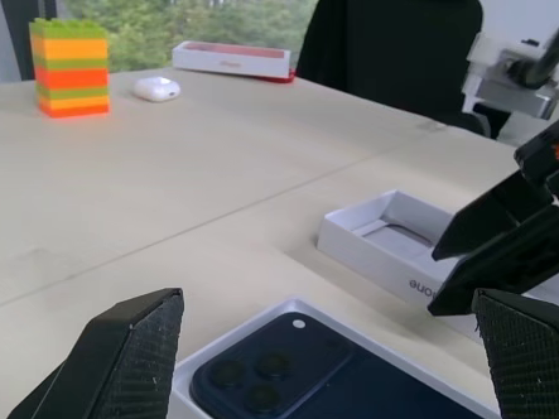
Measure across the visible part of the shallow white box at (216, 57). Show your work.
Physical size: about 16.5 cm
Edge pixels: (173, 53), (289, 64)
Apparent size = sqrt((289 - 173)^2 + (64 - 53)^2) = 117 px
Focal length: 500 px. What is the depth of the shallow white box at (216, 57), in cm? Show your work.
Depth = focal length * physical size / apparent size = 500 * 16.5 / 117 = 70.5 cm
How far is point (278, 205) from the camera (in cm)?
37.3
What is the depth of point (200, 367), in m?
0.201
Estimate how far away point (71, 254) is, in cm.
27.7
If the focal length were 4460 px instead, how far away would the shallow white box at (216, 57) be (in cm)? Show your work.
Depth = focal length * physical size / apparent size = 4460 * 16.5 / 117 = 629.0 cm
